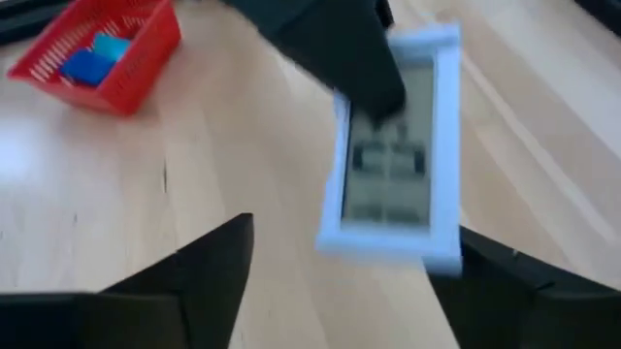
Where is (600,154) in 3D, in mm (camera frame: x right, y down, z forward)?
(249, -17, 268)

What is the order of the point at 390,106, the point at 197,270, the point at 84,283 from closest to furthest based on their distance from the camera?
the point at 197,270, the point at 390,106, the point at 84,283

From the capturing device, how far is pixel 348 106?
0.096m

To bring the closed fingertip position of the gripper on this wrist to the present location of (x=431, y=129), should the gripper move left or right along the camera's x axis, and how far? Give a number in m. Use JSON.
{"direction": "right", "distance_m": 0.024}

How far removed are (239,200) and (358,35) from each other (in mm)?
223

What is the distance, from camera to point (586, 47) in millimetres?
321

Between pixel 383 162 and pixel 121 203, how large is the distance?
28.6 centimetres

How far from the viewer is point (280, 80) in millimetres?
344

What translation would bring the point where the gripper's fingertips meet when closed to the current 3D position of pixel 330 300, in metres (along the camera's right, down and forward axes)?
(0.005, 0.077, 0.130)

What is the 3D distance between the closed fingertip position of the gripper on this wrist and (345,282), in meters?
0.150

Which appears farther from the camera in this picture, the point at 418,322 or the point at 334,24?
the point at 418,322

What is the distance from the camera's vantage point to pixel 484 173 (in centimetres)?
27.2

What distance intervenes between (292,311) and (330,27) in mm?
210

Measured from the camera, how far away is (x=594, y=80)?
30.2 centimetres

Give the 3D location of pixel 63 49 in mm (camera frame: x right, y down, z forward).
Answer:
(-275, -139, 349)

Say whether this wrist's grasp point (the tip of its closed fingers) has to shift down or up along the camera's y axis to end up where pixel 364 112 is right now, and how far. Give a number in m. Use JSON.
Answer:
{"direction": "up", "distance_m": 0.037}

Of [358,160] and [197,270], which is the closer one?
[197,270]

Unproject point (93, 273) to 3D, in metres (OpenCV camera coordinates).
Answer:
(-0.184, 0.085, 0.267)

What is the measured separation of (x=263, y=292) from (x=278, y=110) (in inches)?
6.99

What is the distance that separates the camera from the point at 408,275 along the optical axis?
24.1cm

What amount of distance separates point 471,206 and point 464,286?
204 millimetres

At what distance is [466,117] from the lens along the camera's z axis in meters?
0.299

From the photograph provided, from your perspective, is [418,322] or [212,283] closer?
[212,283]

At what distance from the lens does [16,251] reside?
0.932 feet

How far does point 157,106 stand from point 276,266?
0.225 metres

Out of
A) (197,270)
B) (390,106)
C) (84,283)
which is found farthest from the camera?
(84,283)

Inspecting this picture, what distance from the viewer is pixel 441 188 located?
0.085 metres
